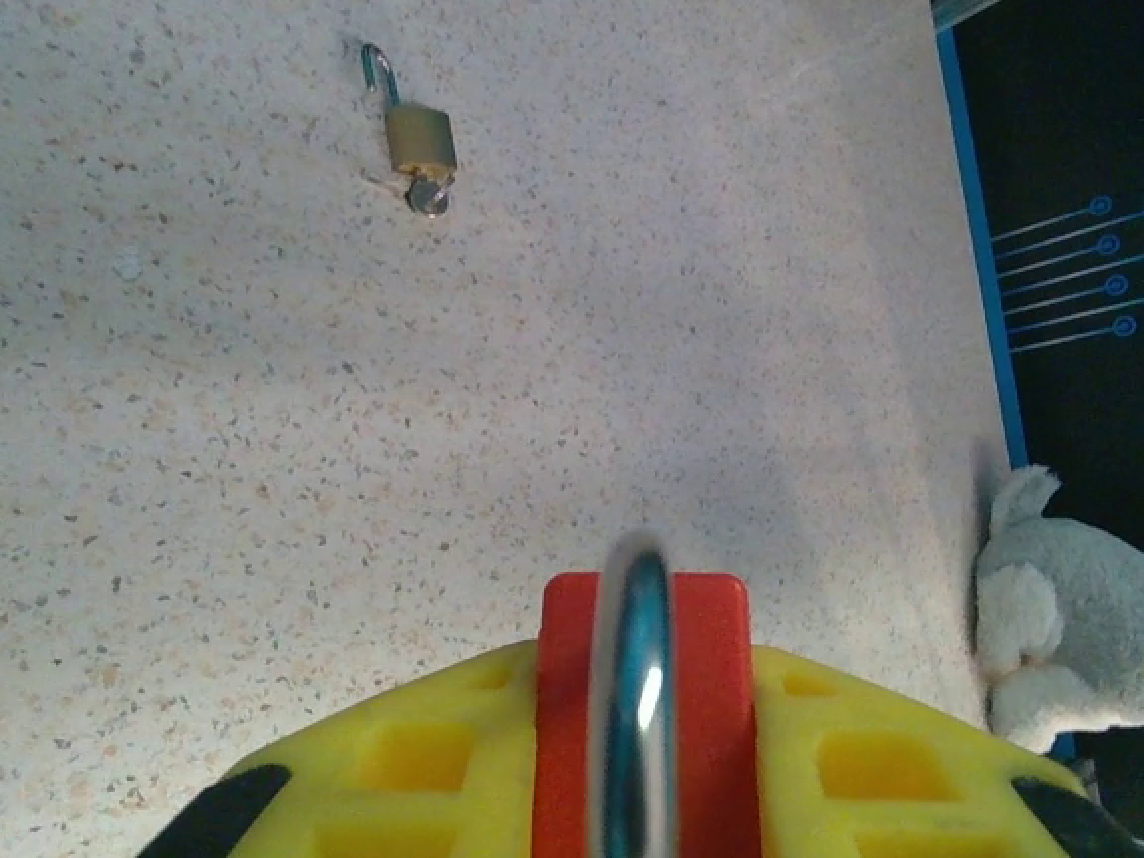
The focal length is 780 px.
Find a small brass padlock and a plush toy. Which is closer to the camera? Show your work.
Small brass padlock: pixel (422, 142), depth ≈ 30.2 cm
Plush toy: pixel (1075, 602), depth ≈ 51.8 cm
Compare the depths: 30.2 < 51.8
Closer to the camera: small brass padlock
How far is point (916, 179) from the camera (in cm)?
63.7
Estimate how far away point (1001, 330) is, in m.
0.726
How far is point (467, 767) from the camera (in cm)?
6.4
